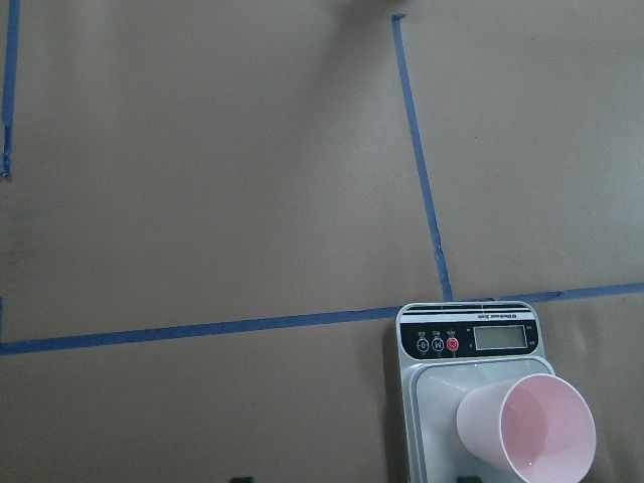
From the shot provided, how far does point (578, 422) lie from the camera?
1.130 feet

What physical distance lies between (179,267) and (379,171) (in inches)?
8.76

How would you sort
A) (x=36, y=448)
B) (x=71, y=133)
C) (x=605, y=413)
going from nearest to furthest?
(x=36, y=448), (x=71, y=133), (x=605, y=413)

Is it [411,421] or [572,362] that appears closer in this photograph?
[411,421]

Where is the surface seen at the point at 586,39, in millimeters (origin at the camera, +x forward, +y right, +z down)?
(609, 345, -268)

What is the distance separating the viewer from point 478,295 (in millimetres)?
475

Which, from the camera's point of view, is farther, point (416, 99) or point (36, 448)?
point (416, 99)

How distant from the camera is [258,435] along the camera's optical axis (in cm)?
39.4

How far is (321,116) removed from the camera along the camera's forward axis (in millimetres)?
492

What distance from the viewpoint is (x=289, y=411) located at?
40.5 cm

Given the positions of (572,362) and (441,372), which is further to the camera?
(572,362)

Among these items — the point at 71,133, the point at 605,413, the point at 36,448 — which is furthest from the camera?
the point at 605,413

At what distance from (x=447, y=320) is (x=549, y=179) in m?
0.22

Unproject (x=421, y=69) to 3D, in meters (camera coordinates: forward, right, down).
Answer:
(0.537, 0.113, -0.200)

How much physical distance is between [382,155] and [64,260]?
318mm

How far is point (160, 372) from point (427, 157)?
0.34 meters

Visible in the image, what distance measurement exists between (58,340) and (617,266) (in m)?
0.56

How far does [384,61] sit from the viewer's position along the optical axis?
1.737 feet

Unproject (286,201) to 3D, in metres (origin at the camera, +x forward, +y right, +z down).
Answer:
(0.457, -0.035, -0.042)

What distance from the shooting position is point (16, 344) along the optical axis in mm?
375

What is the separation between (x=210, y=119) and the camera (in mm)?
464

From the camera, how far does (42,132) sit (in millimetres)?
426

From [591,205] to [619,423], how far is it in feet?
0.77
